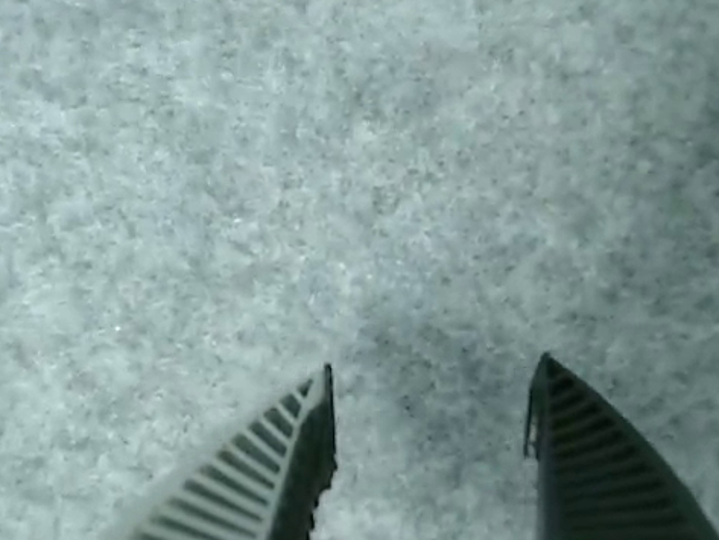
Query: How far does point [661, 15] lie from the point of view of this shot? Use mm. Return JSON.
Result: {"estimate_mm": 127}
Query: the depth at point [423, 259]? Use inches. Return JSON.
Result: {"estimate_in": 5.4}
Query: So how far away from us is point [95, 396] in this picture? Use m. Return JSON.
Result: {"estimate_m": 0.154}
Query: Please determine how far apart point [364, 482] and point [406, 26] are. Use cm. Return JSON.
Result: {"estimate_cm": 9.4}
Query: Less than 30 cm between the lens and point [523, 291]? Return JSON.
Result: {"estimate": true}
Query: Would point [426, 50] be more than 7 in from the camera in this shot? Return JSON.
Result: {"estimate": false}
